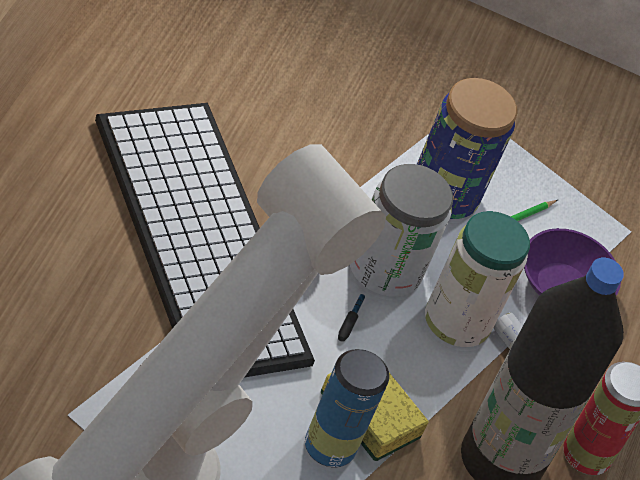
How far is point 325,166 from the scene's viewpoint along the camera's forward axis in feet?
5.268

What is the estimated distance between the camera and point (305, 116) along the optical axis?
7.224 feet

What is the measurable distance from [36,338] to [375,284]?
0.365 metres

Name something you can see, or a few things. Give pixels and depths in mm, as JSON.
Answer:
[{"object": "keyboard", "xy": [189, 211], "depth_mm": 2048}, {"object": "can", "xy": [605, 421], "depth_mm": 1904}]

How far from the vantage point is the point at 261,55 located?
224.7 centimetres

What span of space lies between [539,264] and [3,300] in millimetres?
592

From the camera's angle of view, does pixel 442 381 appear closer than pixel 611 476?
Yes

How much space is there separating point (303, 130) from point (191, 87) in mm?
136

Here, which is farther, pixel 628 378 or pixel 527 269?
pixel 527 269

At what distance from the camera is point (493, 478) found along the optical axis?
1919mm

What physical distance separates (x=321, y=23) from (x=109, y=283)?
1.612ft

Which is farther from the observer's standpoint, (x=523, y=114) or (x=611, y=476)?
(x=611, y=476)

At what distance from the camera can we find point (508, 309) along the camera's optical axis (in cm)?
208.9

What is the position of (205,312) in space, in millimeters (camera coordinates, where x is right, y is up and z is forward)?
(-94, -59, 1582)

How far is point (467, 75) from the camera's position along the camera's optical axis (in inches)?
90.87

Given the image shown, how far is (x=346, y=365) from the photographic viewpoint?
5.966 feet

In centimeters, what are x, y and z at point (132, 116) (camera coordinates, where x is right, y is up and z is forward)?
(-20.5, 13.5, 211.4)

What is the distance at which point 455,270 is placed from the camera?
1.967 meters
